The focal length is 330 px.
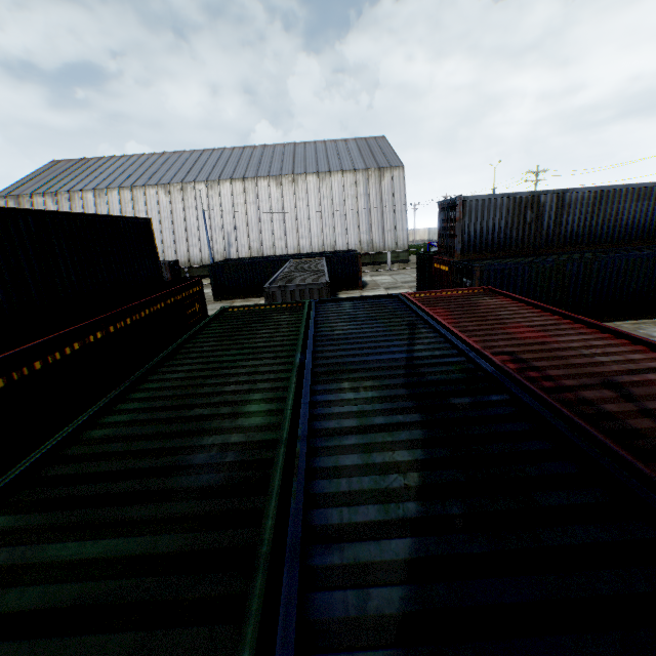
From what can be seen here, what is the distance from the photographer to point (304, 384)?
4266 millimetres

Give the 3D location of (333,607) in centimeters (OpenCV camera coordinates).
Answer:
(3, 156, 183)

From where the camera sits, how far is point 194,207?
38.3 metres

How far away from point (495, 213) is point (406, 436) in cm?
1598

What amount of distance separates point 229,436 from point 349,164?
41.8m

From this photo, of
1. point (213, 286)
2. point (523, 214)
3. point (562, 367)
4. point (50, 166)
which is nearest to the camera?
point (562, 367)

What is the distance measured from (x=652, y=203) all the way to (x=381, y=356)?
1937cm

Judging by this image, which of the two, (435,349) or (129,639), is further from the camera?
(435,349)

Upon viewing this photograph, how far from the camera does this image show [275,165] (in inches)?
1602

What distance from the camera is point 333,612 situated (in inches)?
71.1

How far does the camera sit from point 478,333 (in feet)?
19.7

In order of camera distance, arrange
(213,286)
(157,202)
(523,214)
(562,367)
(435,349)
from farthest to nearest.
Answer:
(157,202), (213,286), (523,214), (435,349), (562,367)

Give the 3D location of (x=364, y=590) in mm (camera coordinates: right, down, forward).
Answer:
(211, 1524, 1901)

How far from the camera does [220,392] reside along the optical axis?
14.8ft

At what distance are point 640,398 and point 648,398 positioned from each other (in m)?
0.08

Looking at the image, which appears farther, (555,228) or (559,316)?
(555,228)

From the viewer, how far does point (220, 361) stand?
18.5 ft

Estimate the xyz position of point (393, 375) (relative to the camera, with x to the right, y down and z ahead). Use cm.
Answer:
(92, 67, 462)

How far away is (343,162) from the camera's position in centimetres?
4019

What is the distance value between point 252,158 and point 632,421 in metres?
48.0

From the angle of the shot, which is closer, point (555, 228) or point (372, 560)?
point (372, 560)

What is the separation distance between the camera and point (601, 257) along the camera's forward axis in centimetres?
1402

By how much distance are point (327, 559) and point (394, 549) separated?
435 millimetres
